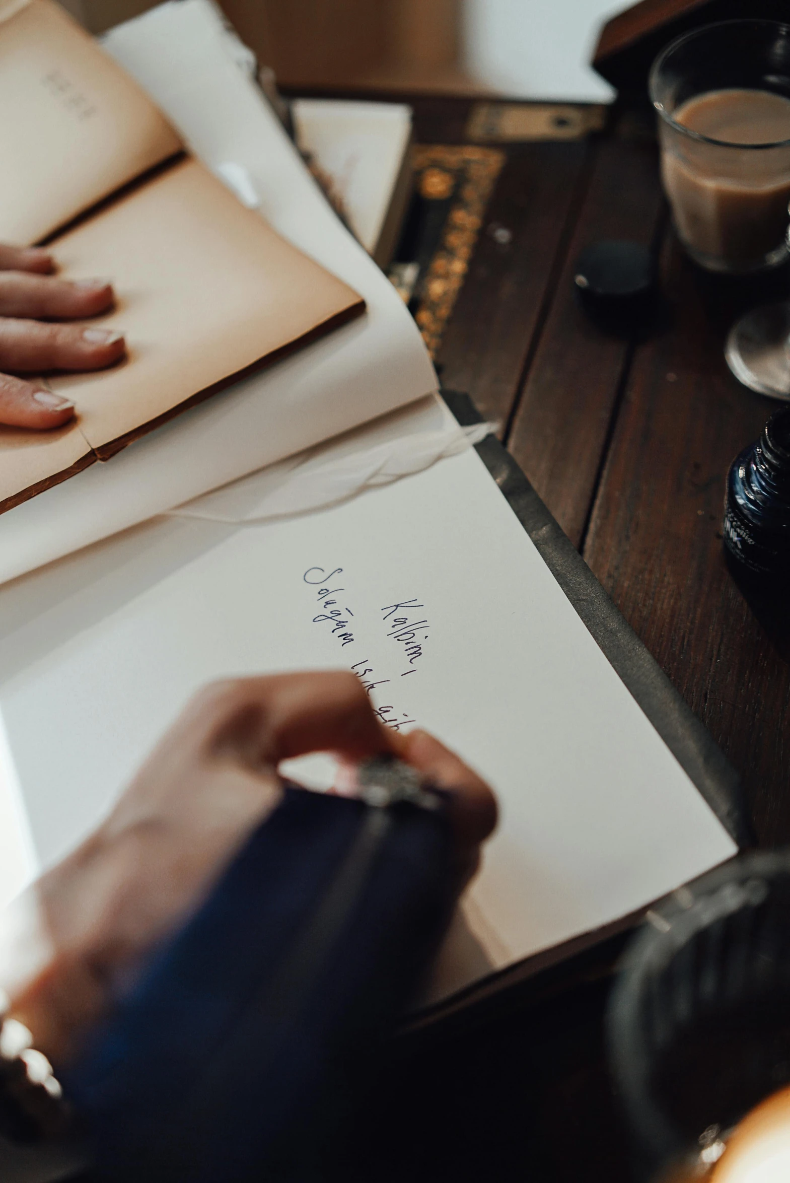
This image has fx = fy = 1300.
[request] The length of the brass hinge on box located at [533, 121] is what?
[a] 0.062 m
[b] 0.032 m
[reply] a
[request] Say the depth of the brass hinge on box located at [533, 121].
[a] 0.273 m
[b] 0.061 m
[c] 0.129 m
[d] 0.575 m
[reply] d
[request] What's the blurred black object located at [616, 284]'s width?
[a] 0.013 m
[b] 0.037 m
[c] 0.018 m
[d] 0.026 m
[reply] b
